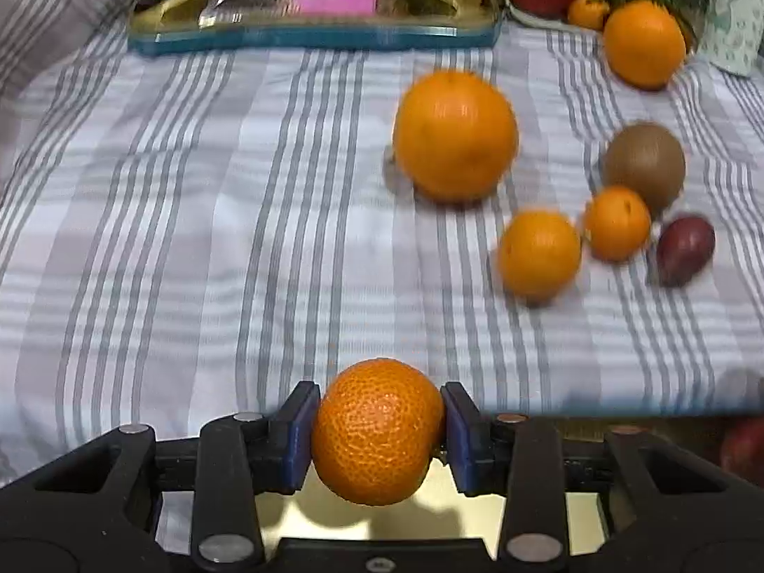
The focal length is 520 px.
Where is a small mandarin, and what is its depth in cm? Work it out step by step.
Pixel: (376, 430)
Endpoints: (320, 406), (431, 458)
Apparent size = √((431 − 320)² + (458 − 406)²) = 123 px
True size ≈ 3.1 cm
Distance = focal length × true size ÷ apparent size = 520 × 3.1 ÷ 123 = 13.1 cm
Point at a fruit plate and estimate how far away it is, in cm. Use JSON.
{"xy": [526, 17], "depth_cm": 40.2}
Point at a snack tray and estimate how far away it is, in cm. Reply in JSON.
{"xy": [308, 38], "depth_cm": 35.6}
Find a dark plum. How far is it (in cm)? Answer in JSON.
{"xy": [685, 250], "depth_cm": 24.9}
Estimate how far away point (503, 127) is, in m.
0.252
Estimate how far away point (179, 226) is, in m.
0.268
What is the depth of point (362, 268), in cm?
26.1
